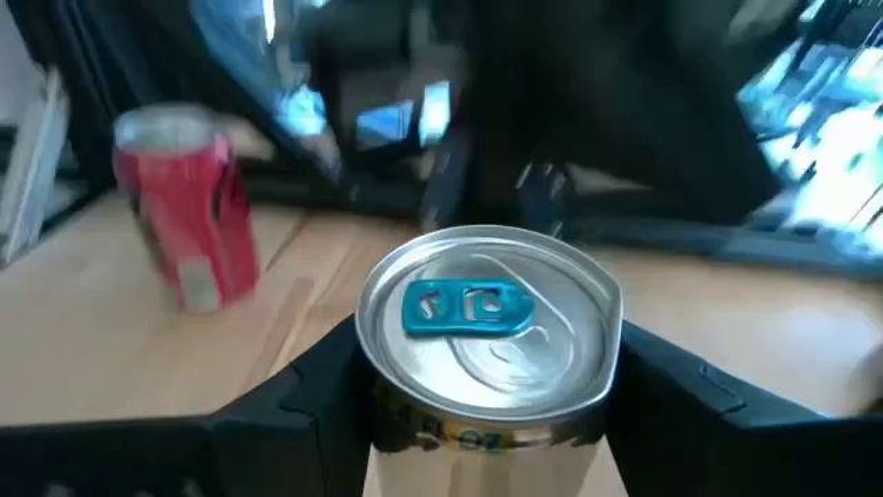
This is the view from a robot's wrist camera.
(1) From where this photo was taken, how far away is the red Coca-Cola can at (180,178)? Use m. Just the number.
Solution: 0.254
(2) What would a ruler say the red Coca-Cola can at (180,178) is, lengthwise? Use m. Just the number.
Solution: 0.137
